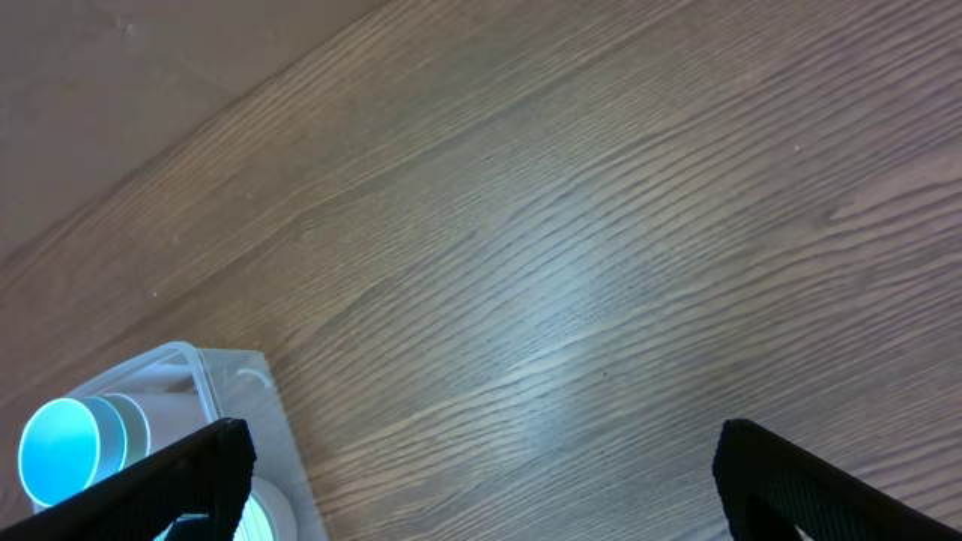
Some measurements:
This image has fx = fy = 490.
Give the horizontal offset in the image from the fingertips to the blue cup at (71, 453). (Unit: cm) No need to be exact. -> left 31 centimetres
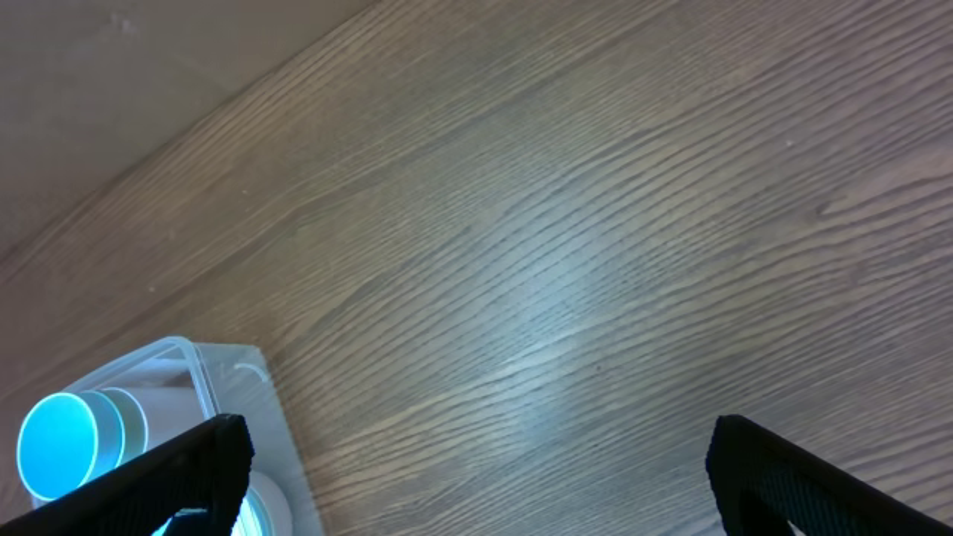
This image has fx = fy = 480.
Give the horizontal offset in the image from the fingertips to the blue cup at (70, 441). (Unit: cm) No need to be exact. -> left 30 centimetres
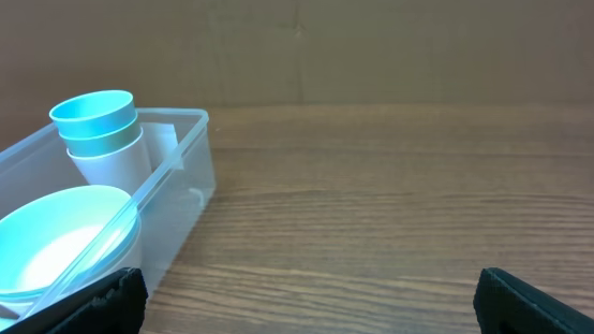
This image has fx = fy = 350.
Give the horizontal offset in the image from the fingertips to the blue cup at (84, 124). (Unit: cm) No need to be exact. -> left 21 centimetres
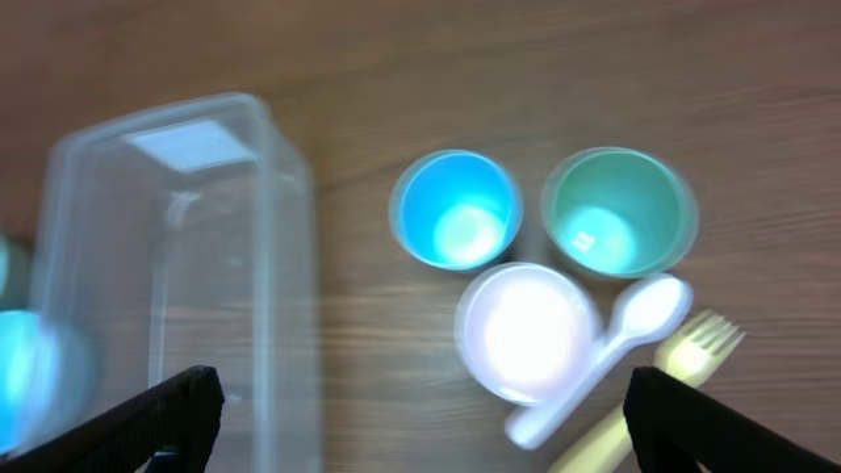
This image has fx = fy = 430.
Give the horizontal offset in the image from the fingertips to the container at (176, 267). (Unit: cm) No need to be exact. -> left 23 centimetres
